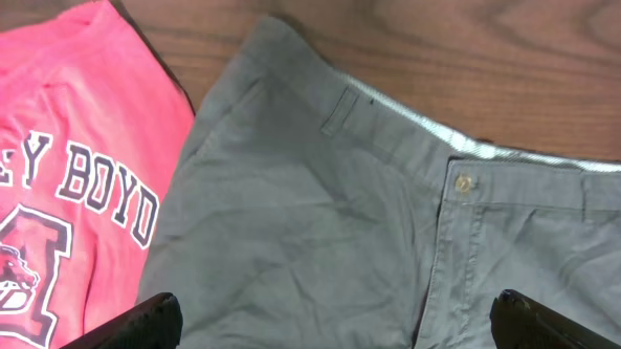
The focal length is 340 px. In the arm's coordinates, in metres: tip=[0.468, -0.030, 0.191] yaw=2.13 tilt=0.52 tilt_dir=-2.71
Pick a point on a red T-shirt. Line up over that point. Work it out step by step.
Red T-shirt: at (96, 115)
Where the gripper would land: (320, 243)
Error right in the image: about -0.178 m
Error up in the image: about 0.101 m
Image right, in the arm's axes = (cos(yaw), sin(yaw)) = (cos(2.13), sin(2.13)) = (-0.531, 0.848)
Image up, in the arm's axes = (-sin(yaw), cos(yaw)) = (-0.848, -0.531)
Move = error right * image right + error up * image up = -0.178 * (-0.531, 0.848) + 0.101 * (-0.848, -0.531) = (0.009, -0.205) m
New position = tip + move = (0.468, -0.030) + (0.009, -0.205) = (0.477, -0.235) m
Distance to move = sqrt(0.009^2 + (-0.205)^2) = 0.205 m
Already lined up (within 0.02 m)? 0.205 >= 0.02, so no
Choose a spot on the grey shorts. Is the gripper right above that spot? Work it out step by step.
Grey shorts: at (354, 223)
Where the gripper would land: (320, 243)
Error right in the image: about 0.030 m
Error up in the image: about 0.016 m
Image right, in the arm's axes = (cos(yaw), sin(yaw)) = (cos(2.13), sin(2.13)) = (-0.531, 0.848)
Image up, in the arm's axes = (-sin(yaw), cos(yaw)) = (-0.848, -0.531)
Move = error right * image right + error up * image up = 0.030 * (-0.531, 0.848) + 0.016 * (-0.848, -0.531) = (-0.029, 0.017) m
New position = tip + move = (0.468, -0.030) + (-0.029, 0.017) = (0.439, -0.013) m
Distance to move = sqrt((-0.029)^2 + 0.017^2) = 0.034 m
Lined up (within 0.02 m)? 0.034 >= 0.02, so no
